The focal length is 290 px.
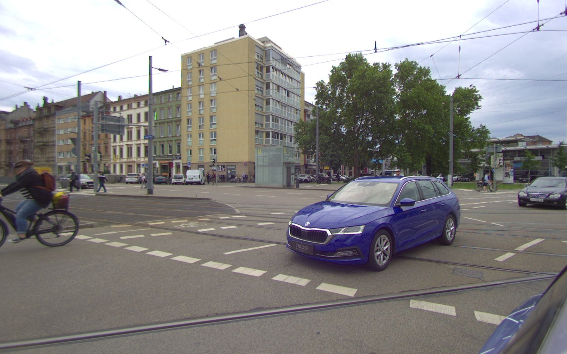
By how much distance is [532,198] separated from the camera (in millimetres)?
13231

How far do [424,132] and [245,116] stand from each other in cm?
2670

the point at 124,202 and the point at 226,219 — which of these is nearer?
the point at 226,219

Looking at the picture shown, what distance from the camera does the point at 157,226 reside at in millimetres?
8595

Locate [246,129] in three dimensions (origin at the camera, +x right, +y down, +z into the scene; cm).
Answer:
(-523, -682, 4645)

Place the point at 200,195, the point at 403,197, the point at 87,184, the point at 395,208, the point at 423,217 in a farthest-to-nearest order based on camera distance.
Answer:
the point at 87,184 → the point at 200,195 → the point at 403,197 → the point at 423,217 → the point at 395,208

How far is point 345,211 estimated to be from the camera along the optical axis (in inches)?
193

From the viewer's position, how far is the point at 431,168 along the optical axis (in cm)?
5541

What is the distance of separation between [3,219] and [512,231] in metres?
11.5

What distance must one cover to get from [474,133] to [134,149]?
64.8 metres

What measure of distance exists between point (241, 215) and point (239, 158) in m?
37.0

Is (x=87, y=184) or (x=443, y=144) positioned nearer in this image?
(x=87, y=184)

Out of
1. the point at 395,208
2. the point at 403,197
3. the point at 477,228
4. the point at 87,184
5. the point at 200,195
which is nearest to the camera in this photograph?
the point at 395,208

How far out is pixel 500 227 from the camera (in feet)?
27.5

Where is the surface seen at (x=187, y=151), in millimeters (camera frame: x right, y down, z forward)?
(-16838, -3851, 53602)

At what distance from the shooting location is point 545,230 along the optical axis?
311 inches

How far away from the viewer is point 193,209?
42.2ft

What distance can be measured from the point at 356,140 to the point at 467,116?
60.2 ft

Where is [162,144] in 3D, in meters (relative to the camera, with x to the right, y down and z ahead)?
(-23.20, -5.48, 58.17)

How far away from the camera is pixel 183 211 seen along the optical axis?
1215 centimetres

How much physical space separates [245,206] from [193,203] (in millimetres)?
3587

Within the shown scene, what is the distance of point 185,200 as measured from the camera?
17.0m
